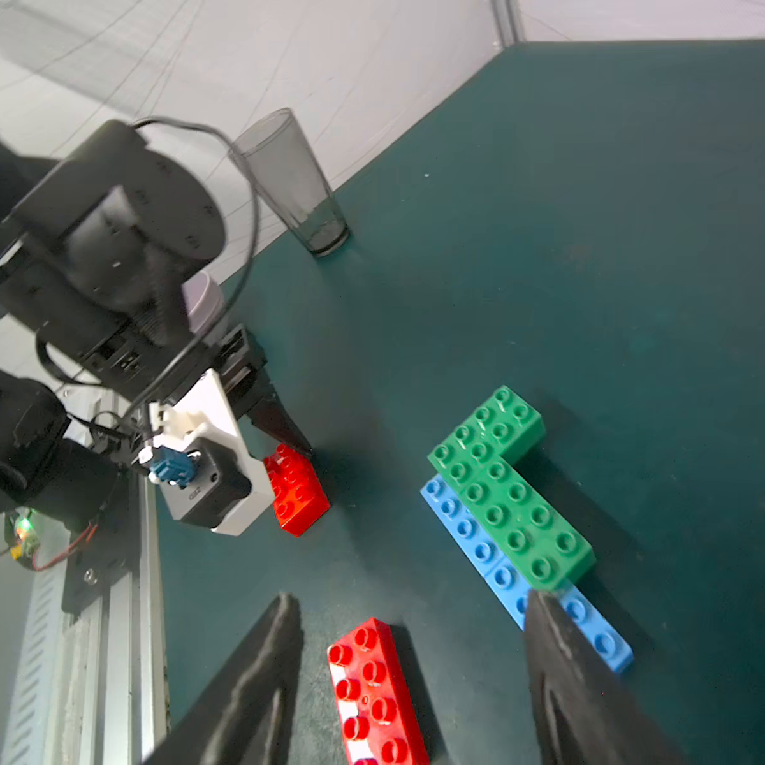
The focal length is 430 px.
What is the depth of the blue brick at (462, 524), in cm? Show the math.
Real span ~ 6.2 cm
Edges: (430, 481), (493, 567)
Span in pixels = sqrt((493 - 430)**2 + (567 - 481)**2) = 107 px
Depth = focal length * real span / span in pixels = 430 * 6.2 / 107 = 24.9 cm
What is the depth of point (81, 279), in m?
0.218
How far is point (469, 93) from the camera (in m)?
0.666
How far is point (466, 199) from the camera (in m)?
0.487
